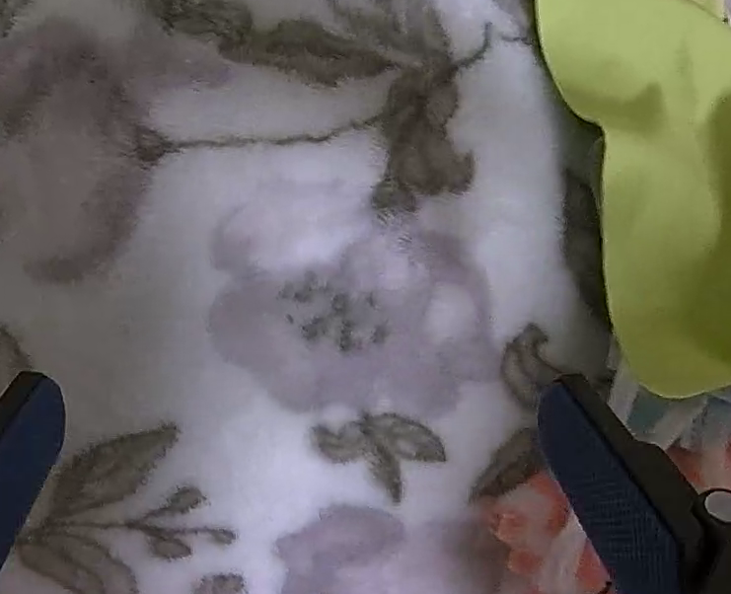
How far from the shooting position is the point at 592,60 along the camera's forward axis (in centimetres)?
15.7

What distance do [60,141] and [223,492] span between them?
0.095 meters

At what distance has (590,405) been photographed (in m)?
0.104

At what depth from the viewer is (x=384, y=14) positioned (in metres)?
0.151

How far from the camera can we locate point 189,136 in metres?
0.138

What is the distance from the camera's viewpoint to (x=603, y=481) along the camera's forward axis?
0.304 ft

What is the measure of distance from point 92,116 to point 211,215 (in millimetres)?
39

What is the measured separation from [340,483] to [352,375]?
0.029 meters

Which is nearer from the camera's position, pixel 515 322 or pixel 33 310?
pixel 33 310

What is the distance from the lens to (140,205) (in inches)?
5.31

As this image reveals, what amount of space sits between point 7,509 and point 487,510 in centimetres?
12.4

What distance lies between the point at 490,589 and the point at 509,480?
35 mm

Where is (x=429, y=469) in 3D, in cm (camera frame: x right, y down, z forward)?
(1.8, 4.6, 15.7)

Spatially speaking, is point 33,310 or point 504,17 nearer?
point 33,310

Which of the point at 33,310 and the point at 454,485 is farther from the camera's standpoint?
the point at 454,485

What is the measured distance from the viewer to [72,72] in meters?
0.129

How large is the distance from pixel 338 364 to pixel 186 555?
63mm

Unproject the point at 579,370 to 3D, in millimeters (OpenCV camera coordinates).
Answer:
(63, 23, 169)

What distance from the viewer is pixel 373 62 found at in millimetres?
150

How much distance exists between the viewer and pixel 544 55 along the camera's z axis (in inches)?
6.49

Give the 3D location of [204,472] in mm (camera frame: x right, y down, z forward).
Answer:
(-38, 44, 141)
